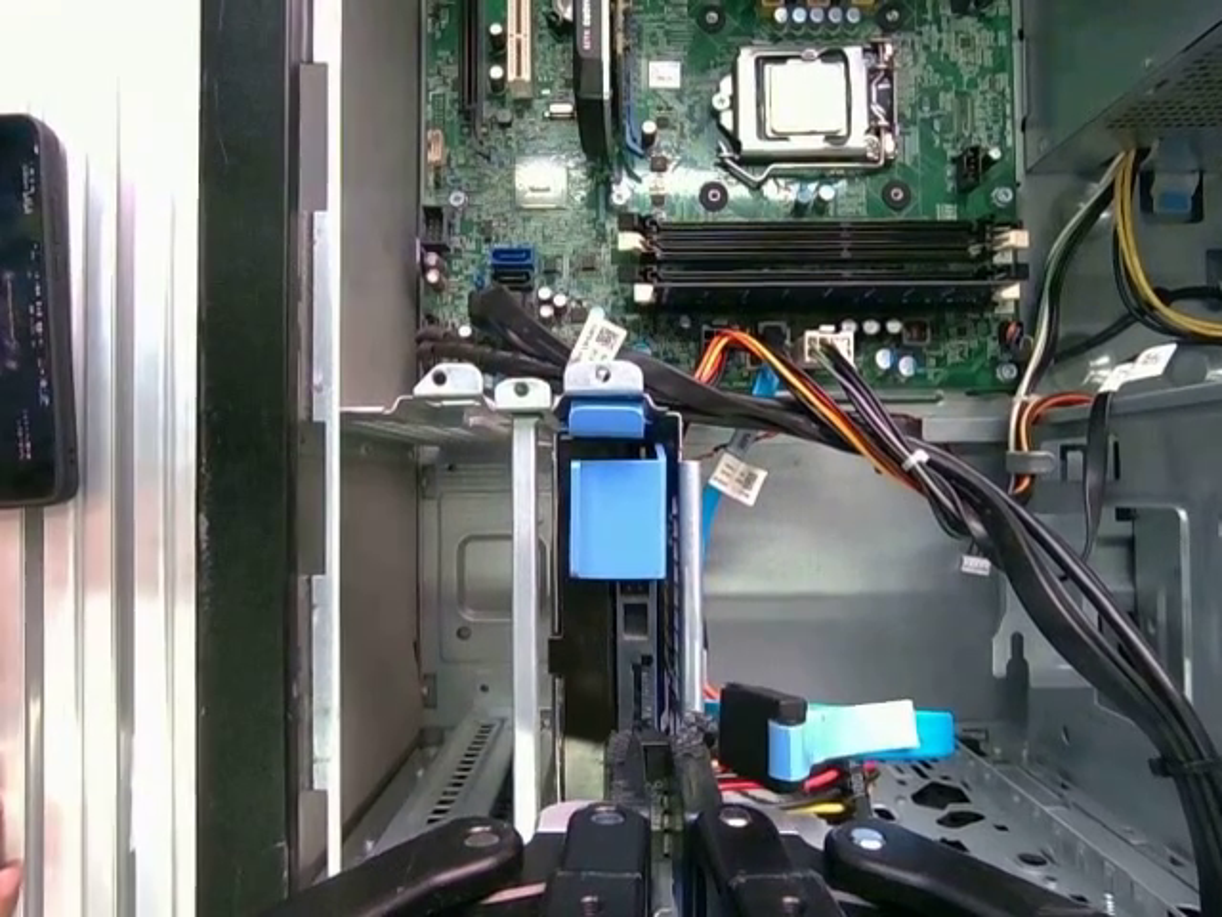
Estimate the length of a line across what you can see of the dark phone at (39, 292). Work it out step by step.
Physical span ≈ 16.3 cm
Edges: (39, 123), (39, 505)
Span in the image = 505 - 123 = 382 px
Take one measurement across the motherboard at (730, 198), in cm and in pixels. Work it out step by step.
Physical span ≈ 24.1 cm
Edges: (424, 198), (1014, 198)
Span in the image = 1014 - 424 = 590 px
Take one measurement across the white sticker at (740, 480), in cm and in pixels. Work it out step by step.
Physical span ≈ 1.8 cm
Edges: (714, 468), (761, 490)
Span in the image = √((761 - 714)² + (490 - 468)²) = 52 px
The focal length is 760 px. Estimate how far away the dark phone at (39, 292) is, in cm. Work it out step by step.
Depth = focal length · physical span / span in the image = 760 · 16.3 / 382 = 32.4 cm
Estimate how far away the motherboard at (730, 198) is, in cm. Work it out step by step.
Depth = focal length · physical span / span in the image = 760 · 24.1 / 590 = 31.0 cm
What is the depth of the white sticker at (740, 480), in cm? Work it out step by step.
Depth = focal length · physical span / span in the image = 760 · 1.8 / 52 = 26.3 cm
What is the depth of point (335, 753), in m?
0.156
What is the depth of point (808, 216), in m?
0.308
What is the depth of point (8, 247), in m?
0.317
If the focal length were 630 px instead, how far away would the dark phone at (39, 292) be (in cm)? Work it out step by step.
Depth = focal length · physical span / span in the image = 630 · 16.3 / 382 = 26.9 cm
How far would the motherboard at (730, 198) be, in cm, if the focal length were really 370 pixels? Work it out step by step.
Depth = focal length · physical span / span in the image = 370 · 24.1 / 590 = 15.1 cm
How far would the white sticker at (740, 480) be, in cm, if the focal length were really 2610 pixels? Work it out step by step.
Depth = focal length · physical span / span in the image = 2610 · 1.8 / 52 = 90.3 cm
